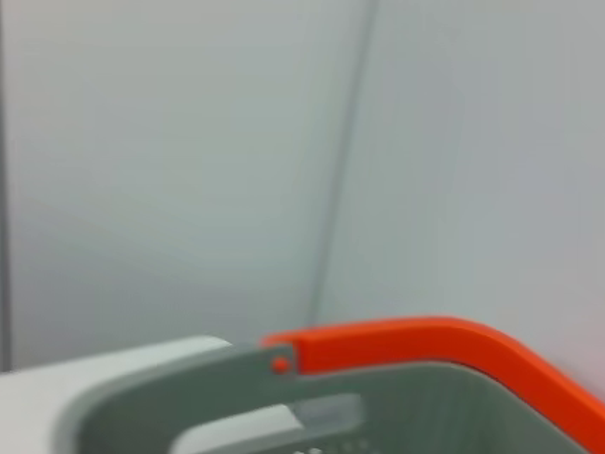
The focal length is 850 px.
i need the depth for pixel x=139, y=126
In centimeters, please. It's about 71.0 centimeters away.
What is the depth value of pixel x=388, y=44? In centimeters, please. 70.8 centimeters or so.
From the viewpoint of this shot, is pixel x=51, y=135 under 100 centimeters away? Yes
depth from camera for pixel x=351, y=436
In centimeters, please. Looks like 48.3 centimeters.
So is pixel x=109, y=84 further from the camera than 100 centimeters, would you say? No
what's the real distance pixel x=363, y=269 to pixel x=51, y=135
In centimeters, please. I'd say 28.8 centimeters.
